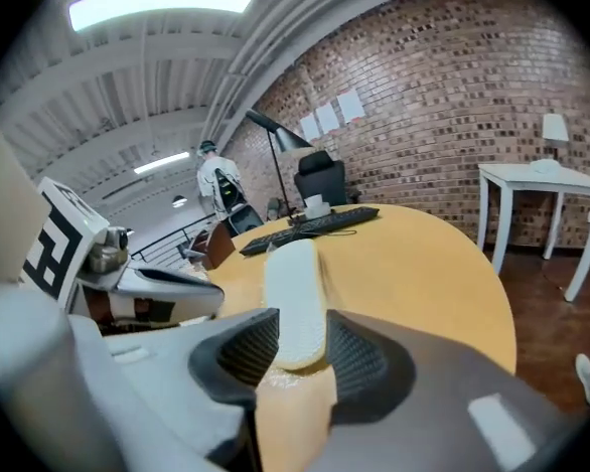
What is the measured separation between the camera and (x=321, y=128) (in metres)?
1.486

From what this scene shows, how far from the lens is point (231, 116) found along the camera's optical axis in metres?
2.517

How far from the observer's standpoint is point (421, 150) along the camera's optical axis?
93.0 cm

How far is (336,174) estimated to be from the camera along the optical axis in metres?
1.341

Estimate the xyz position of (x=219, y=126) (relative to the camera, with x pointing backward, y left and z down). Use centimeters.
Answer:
(-261.5, 160.3, -230.3)

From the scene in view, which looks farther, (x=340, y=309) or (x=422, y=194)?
(x=422, y=194)

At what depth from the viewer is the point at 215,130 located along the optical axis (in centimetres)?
267.7

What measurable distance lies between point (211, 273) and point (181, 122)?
3.235 m

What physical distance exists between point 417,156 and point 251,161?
2.723 metres

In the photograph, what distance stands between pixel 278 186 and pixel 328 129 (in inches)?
51.33

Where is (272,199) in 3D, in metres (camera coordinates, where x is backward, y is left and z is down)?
(-2.682, 0.411, -0.653)

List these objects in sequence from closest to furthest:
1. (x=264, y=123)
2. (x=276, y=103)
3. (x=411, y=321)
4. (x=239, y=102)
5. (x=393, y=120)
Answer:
(x=411, y=321) → (x=264, y=123) → (x=393, y=120) → (x=276, y=103) → (x=239, y=102)

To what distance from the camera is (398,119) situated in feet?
3.067

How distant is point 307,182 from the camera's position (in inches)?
57.74

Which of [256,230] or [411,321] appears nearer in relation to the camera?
[411,321]

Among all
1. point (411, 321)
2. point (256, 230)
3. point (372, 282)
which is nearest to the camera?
point (411, 321)

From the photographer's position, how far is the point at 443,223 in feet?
0.836

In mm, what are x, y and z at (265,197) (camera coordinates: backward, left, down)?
(-2966, 598, -766)

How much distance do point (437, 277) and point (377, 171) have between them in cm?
147.6

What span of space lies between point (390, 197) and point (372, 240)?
1.329m

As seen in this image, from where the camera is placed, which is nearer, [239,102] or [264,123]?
[264,123]

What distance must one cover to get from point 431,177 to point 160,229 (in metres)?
5.848

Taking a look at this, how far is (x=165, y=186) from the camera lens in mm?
3694
